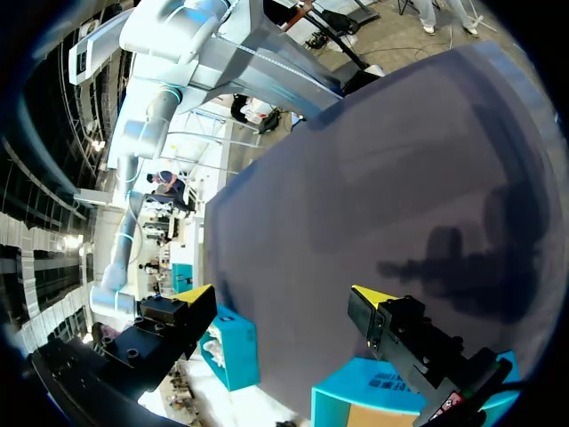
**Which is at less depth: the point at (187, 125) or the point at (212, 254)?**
The point at (212, 254).

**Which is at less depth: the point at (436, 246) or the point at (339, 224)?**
The point at (436, 246).

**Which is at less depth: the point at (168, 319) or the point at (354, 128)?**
The point at (168, 319).

